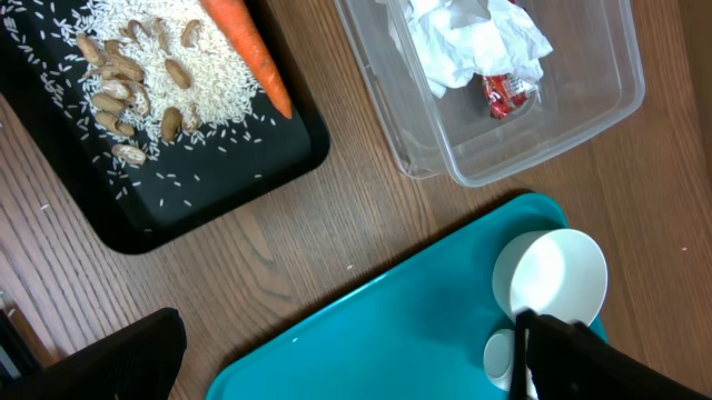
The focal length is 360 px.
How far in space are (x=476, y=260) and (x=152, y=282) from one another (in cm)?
31.5

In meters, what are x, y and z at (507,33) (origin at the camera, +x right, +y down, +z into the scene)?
(0.130, -0.145, 0.310)

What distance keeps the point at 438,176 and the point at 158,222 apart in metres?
0.263

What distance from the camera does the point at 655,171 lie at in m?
0.444

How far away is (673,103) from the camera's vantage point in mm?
439

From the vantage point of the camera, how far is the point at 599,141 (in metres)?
0.416

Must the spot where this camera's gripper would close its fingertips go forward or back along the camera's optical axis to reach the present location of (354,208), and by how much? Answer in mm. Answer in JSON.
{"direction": "forward", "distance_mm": 254}

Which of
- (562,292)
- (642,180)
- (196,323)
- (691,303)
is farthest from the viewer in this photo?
(691,303)

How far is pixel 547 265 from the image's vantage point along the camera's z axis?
0.401 m

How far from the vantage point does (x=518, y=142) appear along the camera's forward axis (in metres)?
0.363

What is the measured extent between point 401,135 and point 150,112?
8.62 inches

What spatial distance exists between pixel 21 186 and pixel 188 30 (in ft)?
0.583

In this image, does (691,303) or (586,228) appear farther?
(691,303)

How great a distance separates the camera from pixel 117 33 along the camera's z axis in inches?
10.85

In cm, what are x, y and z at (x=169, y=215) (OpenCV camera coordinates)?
(-15.9, 1.2, 30.6)

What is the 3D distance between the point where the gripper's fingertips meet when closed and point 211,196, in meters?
0.254

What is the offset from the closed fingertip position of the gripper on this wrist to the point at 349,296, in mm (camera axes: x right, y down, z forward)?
(-6, 58, 255)

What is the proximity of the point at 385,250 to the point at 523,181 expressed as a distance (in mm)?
173

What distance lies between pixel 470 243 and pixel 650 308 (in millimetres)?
293

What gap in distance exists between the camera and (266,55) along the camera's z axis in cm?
28.9

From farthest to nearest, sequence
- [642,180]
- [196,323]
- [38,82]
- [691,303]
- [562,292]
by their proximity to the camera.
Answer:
1. [691,303]
2. [642,180]
3. [562,292]
4. [196,323]
5. [38,82]

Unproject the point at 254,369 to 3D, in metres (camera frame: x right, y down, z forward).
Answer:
(-0.097, 0.159, 0.340)

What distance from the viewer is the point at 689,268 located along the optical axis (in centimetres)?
47.8

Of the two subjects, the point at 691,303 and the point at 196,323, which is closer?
the point at 196,323

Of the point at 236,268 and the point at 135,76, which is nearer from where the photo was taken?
the point at 135,76

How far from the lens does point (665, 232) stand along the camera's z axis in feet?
1.510

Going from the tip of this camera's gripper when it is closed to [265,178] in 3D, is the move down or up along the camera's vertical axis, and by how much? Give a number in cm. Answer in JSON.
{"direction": "up", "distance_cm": 5.4}
